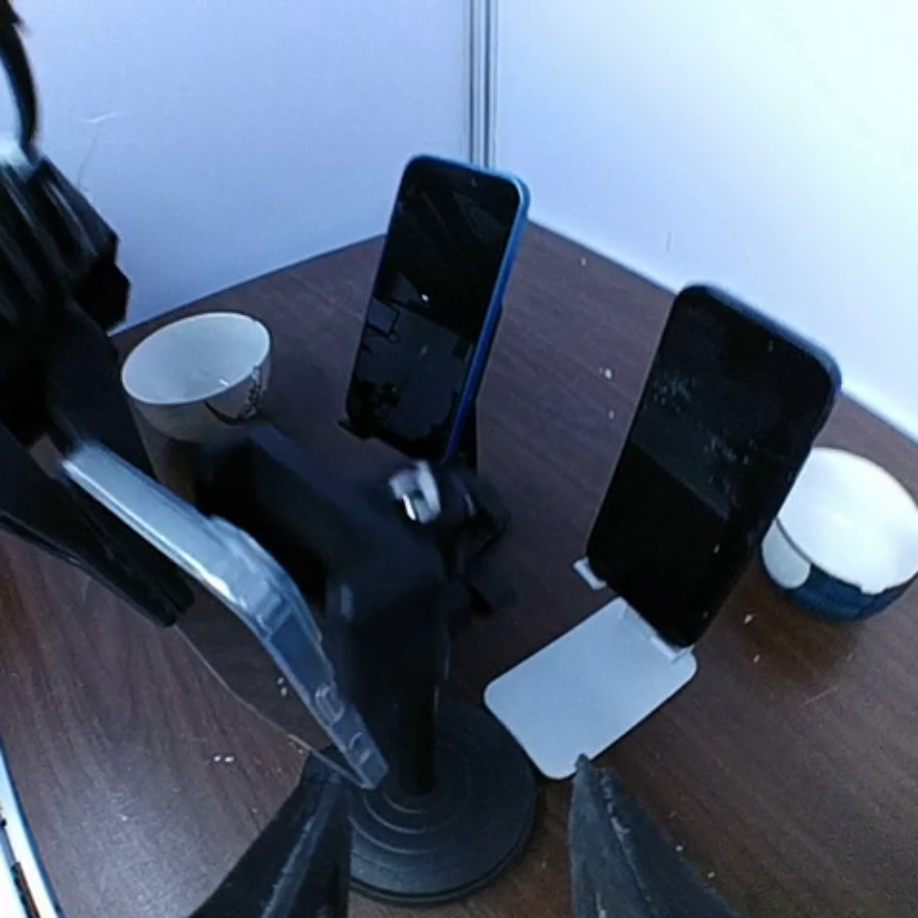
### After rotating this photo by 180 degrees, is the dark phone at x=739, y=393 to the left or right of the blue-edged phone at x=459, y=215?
left

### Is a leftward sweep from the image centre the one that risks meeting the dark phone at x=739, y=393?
no

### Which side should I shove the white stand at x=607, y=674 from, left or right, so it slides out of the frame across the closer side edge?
left

